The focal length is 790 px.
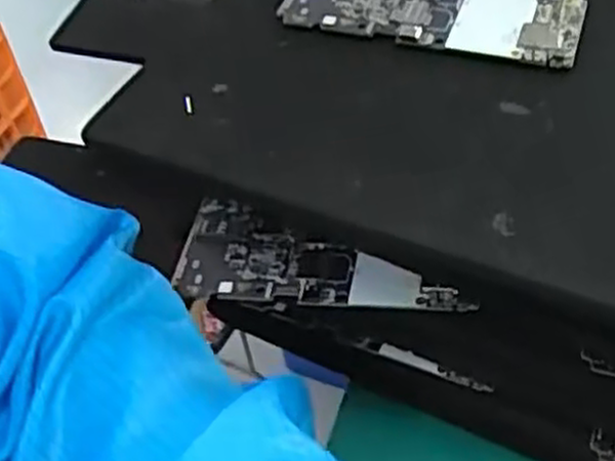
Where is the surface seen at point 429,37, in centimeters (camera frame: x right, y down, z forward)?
(5.4, -8.2, 34.0)

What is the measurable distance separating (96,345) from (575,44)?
227 millimetres

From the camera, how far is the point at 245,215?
0.373 metres

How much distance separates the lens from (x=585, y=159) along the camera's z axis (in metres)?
0.296

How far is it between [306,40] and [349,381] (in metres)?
0.161

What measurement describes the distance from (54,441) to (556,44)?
24.8cm

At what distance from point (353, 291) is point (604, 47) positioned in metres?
0.151

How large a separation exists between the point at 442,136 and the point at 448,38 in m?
0.054

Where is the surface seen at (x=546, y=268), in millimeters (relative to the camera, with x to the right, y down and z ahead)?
(80, 13, 254)

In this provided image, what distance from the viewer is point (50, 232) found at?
12.20 inches

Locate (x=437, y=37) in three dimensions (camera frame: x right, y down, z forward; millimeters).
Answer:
(57, -83, 340)

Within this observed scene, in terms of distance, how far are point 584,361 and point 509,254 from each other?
71 mm

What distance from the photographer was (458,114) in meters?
0.316

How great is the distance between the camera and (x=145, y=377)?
0.292m

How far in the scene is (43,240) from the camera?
305 mm

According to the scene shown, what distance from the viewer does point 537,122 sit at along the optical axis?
0.304 meters

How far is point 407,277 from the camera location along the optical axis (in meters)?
0.328

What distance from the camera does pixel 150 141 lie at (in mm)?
322
